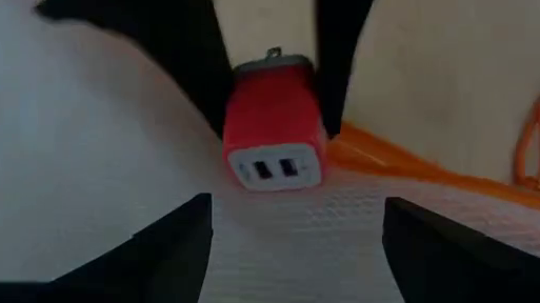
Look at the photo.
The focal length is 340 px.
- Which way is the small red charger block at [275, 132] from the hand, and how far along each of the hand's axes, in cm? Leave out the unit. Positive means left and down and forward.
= (+0, -2, +1)
